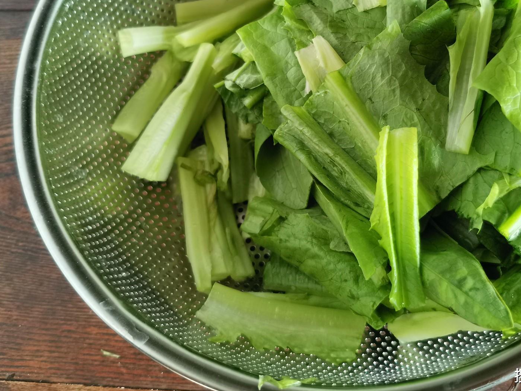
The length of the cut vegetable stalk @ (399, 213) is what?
0.070 meters

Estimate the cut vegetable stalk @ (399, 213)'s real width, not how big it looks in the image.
0.018 meters

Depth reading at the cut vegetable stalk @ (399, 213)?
0.271 meters

